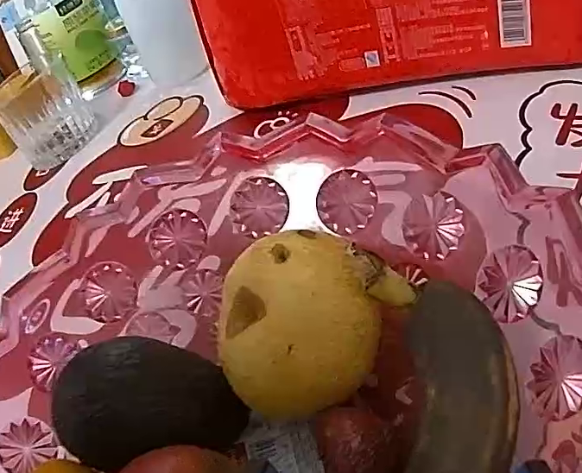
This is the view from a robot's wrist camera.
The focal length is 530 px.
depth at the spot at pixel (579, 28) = 31.6cm.
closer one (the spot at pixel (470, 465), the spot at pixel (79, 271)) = The spot at pixel (470, 465).
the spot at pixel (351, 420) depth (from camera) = 17.8cm.
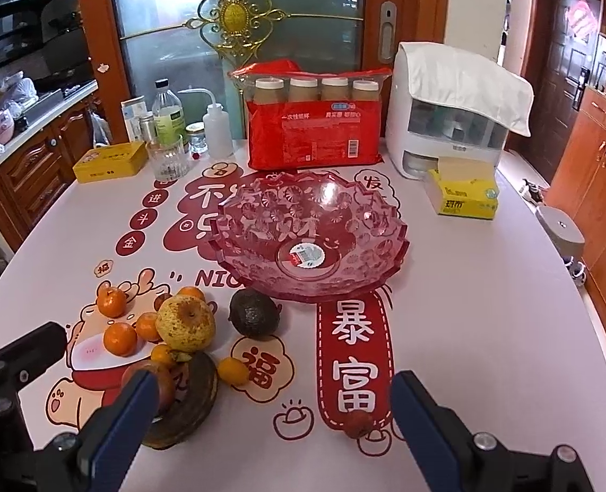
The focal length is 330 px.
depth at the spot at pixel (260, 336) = 37.0cm.
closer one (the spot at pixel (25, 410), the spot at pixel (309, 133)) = The spot at pixel (25, 410).
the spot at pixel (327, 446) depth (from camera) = 29.7cm.
